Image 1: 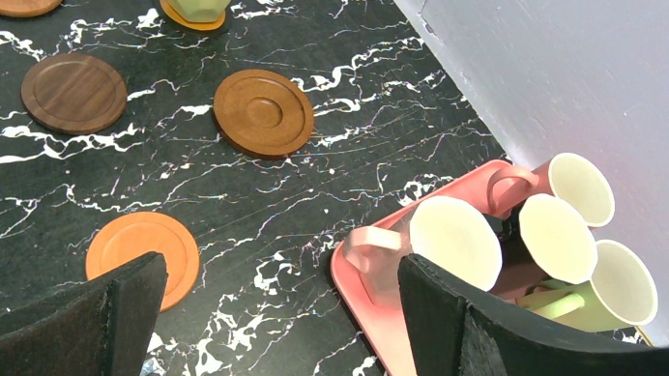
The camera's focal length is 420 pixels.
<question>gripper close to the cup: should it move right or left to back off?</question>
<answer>Left.</answer>
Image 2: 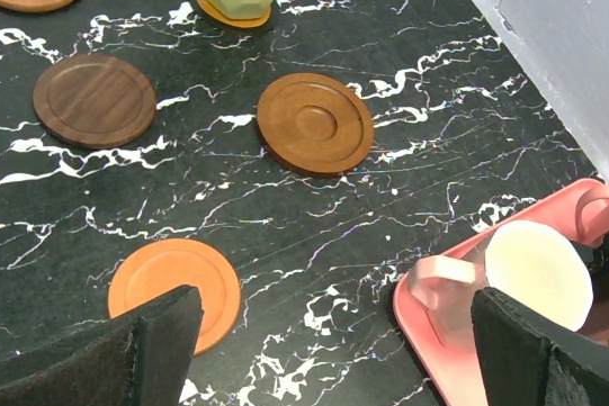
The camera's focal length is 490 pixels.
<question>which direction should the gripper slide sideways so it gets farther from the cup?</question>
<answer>Left.</answer>
